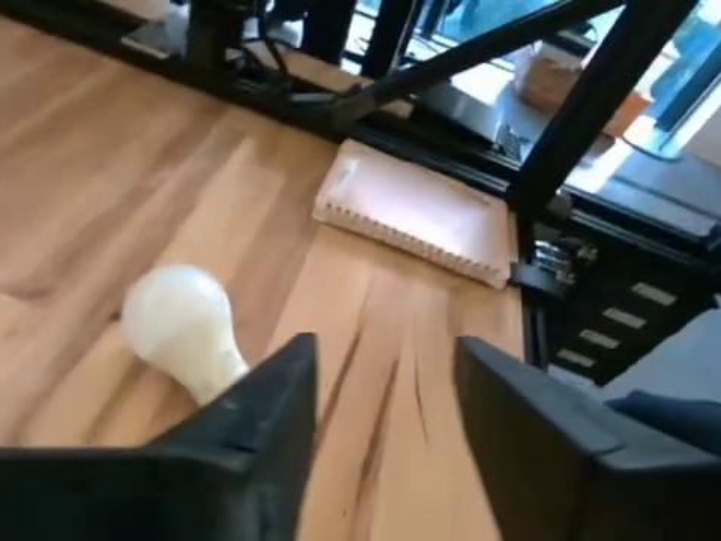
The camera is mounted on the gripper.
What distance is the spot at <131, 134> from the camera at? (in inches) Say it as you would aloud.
seventeen inches
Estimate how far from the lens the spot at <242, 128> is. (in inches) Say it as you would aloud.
nineteen inches
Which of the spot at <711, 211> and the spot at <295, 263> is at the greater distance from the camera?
the spot at <711, 211>
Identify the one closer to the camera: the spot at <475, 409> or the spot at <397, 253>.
the spot at <475, 409>
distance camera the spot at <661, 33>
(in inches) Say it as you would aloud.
fourteen inches
